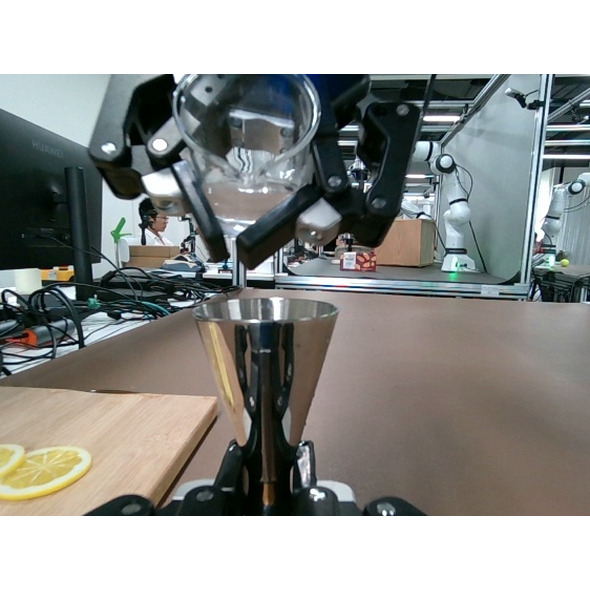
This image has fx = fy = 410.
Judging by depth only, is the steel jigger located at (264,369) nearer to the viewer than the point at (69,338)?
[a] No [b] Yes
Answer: b
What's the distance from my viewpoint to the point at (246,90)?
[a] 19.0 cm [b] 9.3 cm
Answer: a
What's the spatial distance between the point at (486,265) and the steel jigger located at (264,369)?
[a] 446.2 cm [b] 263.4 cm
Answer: b
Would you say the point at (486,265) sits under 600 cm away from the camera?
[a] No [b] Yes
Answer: b
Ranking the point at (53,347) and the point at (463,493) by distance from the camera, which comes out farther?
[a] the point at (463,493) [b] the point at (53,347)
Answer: b
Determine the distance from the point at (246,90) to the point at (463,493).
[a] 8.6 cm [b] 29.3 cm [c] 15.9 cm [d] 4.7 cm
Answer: b
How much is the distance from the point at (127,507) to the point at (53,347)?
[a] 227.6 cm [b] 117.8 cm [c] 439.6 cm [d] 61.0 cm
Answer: d
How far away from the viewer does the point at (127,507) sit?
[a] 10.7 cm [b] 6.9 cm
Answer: a
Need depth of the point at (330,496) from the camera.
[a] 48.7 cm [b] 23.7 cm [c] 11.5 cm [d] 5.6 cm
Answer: c
